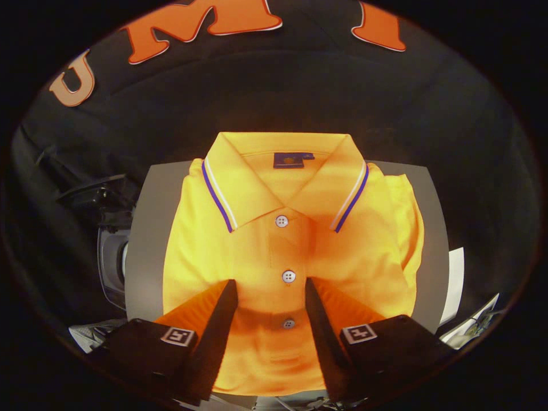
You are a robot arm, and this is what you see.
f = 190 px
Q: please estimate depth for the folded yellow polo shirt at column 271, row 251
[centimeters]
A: Approximately 14.2 centimeters.
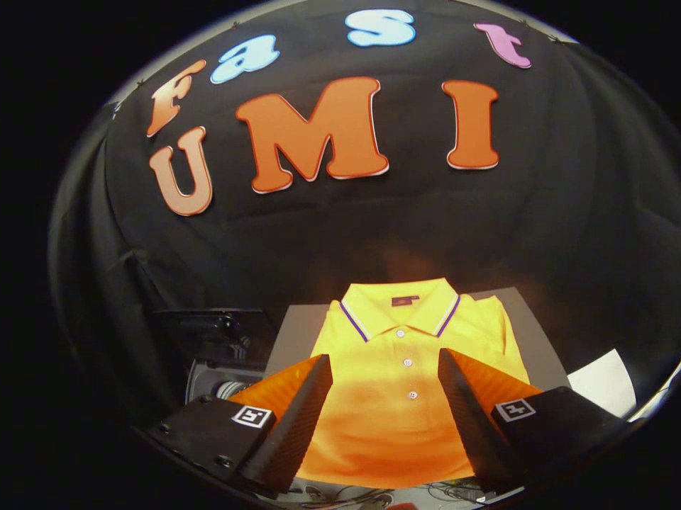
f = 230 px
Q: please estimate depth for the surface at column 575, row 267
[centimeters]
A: Approximately 62.6 centimeters.
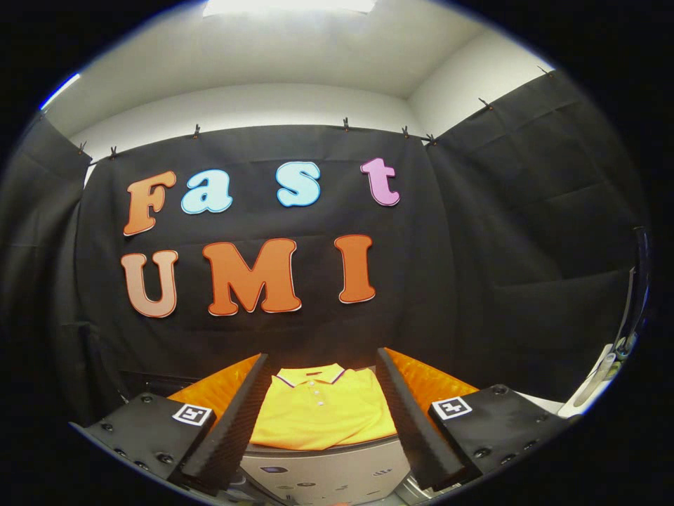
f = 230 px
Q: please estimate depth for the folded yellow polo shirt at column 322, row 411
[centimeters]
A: Approximately 35.0 centimeters.
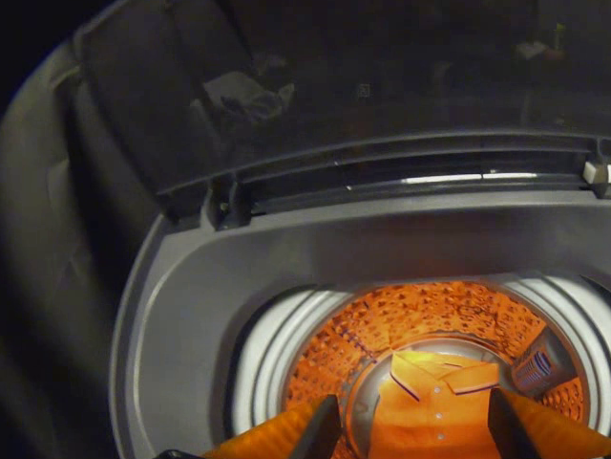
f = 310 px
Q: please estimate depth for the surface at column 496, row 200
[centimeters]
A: Approximately 12.7 centimeters.
